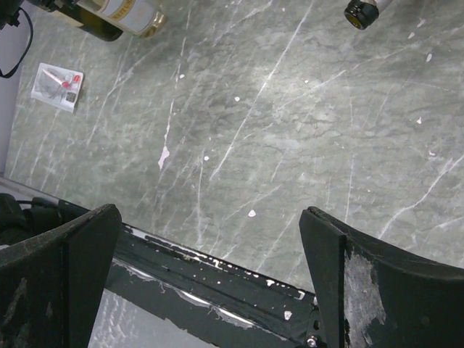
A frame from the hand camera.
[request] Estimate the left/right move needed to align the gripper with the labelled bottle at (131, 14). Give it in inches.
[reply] 5 in to the left or so.
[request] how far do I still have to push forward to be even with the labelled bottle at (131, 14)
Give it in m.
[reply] Estimated 0.41 m.
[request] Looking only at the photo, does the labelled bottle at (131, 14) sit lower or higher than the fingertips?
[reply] The labelled bottle at (131, 14) is higher in the photo.
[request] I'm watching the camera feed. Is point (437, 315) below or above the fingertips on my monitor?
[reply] In the frame, point (437, 315) is below the fingertips.
